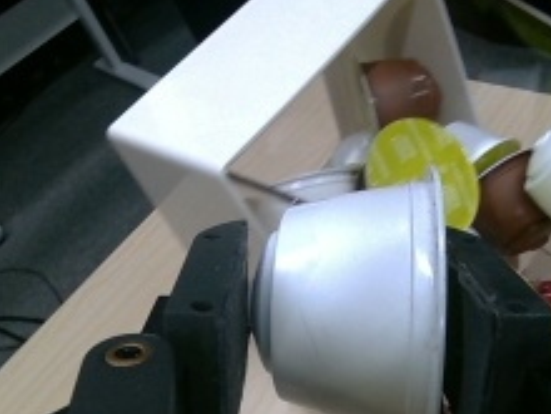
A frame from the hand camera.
Range to the capsule at [359, 304] in inches? Round it. -> Looks like 3 in.
Length of the straight line joining the capsule at [359, 304] and the spot at pixel [53, 71] in inches? Round it. -> Approximately 101 in.
Does the spot at pixel [274, 209] or the spot at pixel [98, 43] sit farther from the camera? -> It would be the spot at pixel [98, 43].
Length of the straight line joining the spot at pixel [139, 166] and the spot at pixel [274, 209] in inches? Round it. -> 3 in or so.
Compute the depth of the spot at pixel [527, 126] in camera coordinates. Use inches. Round it. -> Roughly 10 in from the viewpoint.
